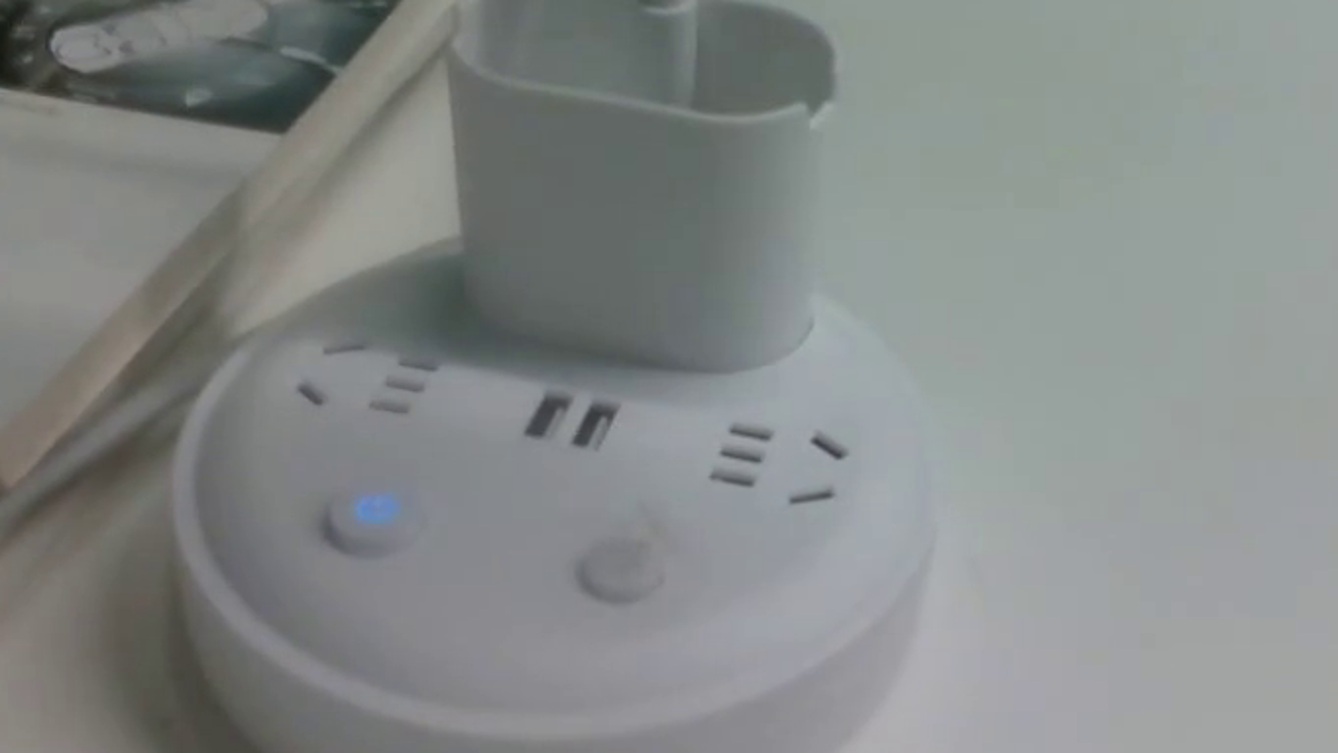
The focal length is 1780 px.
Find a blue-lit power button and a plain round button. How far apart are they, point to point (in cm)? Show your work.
Blue-lit power button: pixel (372, 520), depth ≈ 29.2 cm
Plain round button: pixel (625, 563), depth ≈ 29.0 cm
Difference in the image plane ≈ 4.2 cm
Depth difference = 29.2 − 29.0 = 0.2 cm
Distance = √(difference in the image plane² + depth difference²) = √(4.2² + 0.2²) = 4.2 cm
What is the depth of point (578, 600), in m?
0.284
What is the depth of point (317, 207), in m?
0.410
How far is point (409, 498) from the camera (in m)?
0.298
